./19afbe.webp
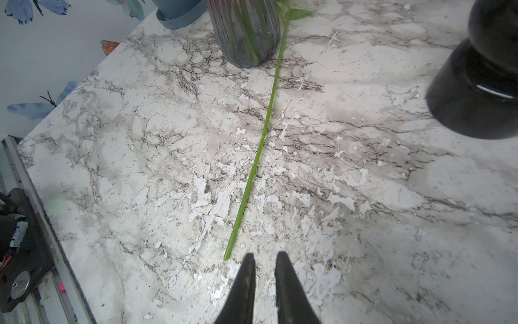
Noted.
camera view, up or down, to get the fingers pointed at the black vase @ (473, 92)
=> Nudge it up.
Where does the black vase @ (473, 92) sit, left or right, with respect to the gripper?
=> Looks like right.
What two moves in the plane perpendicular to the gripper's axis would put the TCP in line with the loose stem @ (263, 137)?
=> Go 0.2 cm to the right and 0.9 cm up.
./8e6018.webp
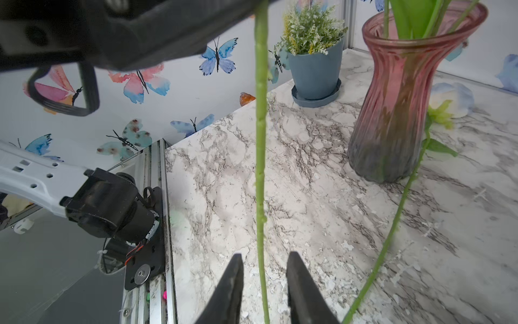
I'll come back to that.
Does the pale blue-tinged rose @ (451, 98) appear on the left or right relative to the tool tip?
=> Right!
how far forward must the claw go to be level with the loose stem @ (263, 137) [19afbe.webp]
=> I'd say 15.9 cm.
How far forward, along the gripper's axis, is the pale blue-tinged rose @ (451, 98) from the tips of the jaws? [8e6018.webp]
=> That'd be 27.0 cm.
